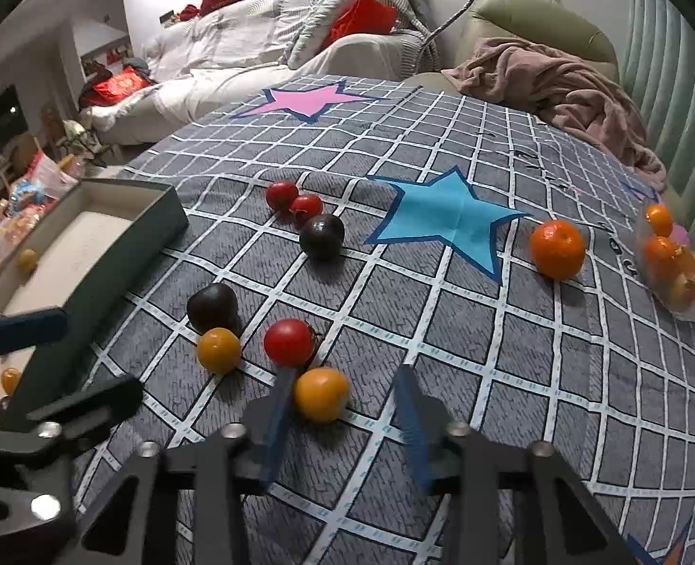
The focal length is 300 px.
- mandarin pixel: (557, 248)
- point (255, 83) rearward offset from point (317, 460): 83 cm
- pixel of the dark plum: (212, 306)
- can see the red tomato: 1
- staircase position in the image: not visible
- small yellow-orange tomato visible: 1
